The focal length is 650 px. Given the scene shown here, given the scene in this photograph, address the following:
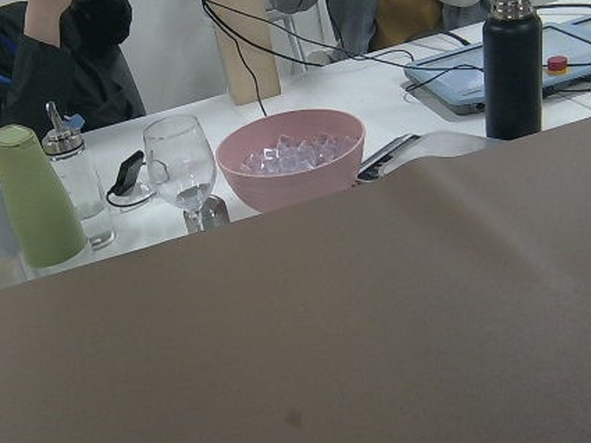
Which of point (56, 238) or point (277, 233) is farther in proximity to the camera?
point (56, 238)

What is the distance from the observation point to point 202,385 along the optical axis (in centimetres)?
48.7

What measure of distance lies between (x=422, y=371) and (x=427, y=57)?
33.21 inches

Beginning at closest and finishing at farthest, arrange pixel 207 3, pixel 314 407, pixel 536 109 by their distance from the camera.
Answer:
pixel 314 407
pixel 536 109
pixel 207 3

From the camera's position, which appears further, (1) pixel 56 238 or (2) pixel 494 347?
(1) pixel 56 238

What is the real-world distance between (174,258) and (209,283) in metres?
0.063

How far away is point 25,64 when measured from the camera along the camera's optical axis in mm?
1103

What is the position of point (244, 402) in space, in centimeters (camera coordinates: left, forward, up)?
(3.7, 46.8, -12.9)

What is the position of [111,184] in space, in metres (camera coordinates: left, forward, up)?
(0.305, 1.053, 0.062)

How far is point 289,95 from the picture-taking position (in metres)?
1.249

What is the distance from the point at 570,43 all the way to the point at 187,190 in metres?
0.772

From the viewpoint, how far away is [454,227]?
1.978ft

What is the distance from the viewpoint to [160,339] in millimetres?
538

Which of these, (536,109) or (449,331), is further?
(536,109)

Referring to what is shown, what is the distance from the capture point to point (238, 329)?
1.748 feet

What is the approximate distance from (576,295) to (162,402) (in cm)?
31.9

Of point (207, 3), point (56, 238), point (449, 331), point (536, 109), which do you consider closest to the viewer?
point (449, 331)

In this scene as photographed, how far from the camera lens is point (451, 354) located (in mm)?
475

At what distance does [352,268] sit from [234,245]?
0.128m

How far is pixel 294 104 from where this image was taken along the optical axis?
1.201m

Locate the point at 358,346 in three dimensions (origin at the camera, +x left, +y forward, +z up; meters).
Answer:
(-0.046, 0.497, -0.094)

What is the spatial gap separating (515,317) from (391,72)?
832mm

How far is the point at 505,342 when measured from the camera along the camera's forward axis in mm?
477
